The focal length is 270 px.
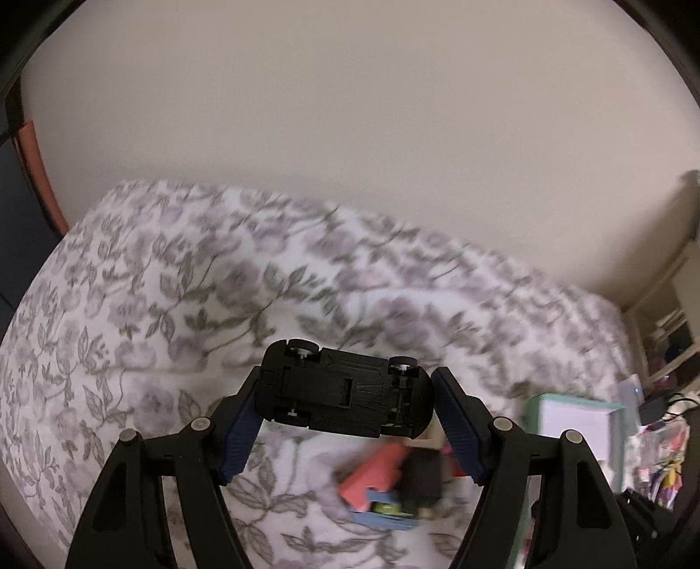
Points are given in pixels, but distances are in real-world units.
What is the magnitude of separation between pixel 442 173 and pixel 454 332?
235 millimetres

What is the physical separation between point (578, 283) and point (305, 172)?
1.941 feet

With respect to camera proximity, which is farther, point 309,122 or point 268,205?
point 268,205

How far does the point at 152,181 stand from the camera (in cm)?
44.5

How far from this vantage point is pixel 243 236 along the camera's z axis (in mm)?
365

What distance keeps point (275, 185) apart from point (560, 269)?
1.871 ft

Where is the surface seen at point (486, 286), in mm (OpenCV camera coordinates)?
(203, -21, 362)

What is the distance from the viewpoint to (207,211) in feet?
1.285

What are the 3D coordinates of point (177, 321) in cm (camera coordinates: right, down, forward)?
(-20.7, 2.5, 27.8)

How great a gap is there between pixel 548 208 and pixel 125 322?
2.154 feet

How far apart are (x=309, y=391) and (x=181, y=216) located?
0.432 metres

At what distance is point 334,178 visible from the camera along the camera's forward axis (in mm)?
405

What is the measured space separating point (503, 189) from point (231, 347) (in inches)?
17.28

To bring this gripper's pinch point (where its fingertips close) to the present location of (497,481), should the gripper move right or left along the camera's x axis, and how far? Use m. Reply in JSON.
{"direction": "right", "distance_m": 0.037}

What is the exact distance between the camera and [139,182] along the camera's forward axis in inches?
17.45

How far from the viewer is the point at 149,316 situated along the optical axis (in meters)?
0.275

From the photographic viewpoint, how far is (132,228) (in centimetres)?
35.7

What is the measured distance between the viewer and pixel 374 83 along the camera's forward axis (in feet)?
0.904

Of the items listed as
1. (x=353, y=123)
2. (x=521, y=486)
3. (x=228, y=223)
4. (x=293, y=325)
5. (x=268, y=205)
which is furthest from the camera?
(x=268, y=205)

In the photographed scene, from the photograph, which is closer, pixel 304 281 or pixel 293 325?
pixel 293 325

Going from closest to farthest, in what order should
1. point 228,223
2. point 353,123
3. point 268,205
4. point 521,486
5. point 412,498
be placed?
point 521,486 < point 412,498 < point 353,123 < point 228,223 < point 268,205

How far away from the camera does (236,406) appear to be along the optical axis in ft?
0.269

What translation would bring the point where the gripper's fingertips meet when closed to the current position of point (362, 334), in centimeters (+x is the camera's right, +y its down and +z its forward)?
(1.5, 0.2, 16.7)

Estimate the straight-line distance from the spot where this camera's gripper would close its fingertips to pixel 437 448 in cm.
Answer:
14.5

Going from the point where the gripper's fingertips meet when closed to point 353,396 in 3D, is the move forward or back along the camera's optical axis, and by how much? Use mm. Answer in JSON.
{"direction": "back", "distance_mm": 31}

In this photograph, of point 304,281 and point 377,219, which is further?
point 377,219

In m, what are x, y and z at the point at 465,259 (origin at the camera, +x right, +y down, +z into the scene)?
(0.181, -0.064, 0.388)
